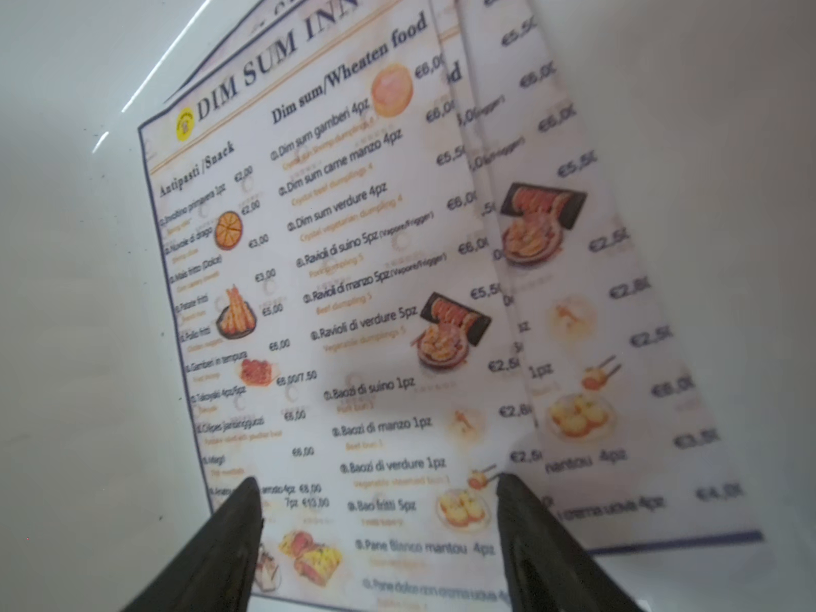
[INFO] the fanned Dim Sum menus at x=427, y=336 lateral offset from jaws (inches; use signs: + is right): 0.5
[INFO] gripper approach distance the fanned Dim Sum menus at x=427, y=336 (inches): 1.0
